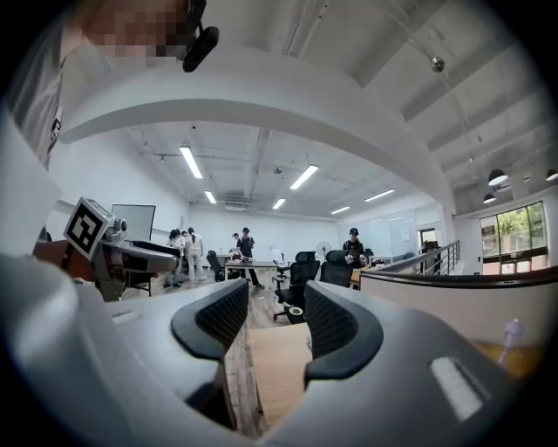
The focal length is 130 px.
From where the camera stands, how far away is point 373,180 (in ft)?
14.280

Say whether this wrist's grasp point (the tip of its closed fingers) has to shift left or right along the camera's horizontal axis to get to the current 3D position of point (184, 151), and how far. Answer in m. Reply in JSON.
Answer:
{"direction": "left", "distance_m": 1.820}

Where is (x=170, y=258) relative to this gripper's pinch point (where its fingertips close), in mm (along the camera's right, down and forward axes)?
(-162, 10, 59)

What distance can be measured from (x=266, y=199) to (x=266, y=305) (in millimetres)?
4515

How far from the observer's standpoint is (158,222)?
3353mm

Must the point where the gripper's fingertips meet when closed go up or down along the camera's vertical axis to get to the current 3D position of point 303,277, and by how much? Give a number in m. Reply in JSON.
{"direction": "down", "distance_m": 0.791}

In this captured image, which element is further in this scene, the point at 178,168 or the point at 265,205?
the point at 265,205

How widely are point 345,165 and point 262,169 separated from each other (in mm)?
2642

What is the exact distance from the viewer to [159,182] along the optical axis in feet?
10.390

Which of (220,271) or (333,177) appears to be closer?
(220,271)

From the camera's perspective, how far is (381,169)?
12.117ft

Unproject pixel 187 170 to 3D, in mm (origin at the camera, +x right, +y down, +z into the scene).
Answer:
(-2953, -1552, 3629)

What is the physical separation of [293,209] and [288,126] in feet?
17.503

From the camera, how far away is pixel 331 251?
1625mm

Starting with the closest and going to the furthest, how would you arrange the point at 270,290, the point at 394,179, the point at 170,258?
the point at 170,258, the point at 270,290, the point at 394,179

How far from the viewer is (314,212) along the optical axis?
6384mm

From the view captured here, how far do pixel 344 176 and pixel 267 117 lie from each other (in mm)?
4364

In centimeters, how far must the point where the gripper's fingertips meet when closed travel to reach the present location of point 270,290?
385.1

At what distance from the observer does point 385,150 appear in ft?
3.665

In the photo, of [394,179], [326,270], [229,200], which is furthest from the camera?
[229,200]

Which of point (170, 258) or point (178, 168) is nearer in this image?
point (170, 258)

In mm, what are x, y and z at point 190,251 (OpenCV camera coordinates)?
(-2671, 985, 3475)

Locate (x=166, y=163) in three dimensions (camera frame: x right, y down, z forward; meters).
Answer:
(-3.371, -1.651, 3.074)

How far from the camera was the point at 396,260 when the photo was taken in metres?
3.631

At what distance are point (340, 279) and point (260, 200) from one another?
5.165 metres

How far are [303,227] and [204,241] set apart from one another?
4627 millimetres

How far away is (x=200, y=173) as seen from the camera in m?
2.901
